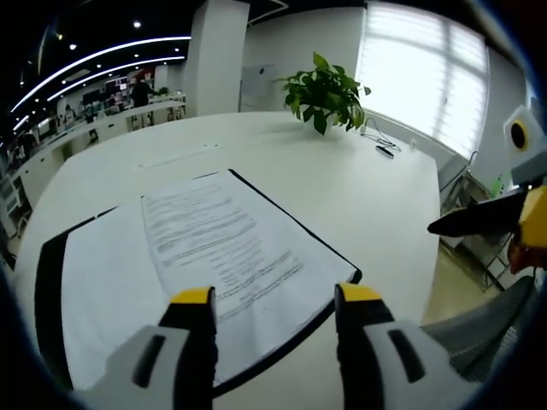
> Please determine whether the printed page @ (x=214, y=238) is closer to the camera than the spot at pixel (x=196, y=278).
no
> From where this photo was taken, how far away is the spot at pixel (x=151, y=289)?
13.7 centimeters
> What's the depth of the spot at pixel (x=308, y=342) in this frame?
12.8 centimeters
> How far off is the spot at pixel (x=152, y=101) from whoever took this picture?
315.4 centimeters
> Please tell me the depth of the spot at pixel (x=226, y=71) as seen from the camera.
212.9 centimeters
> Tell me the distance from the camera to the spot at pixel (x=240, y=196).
28.6 centimeters
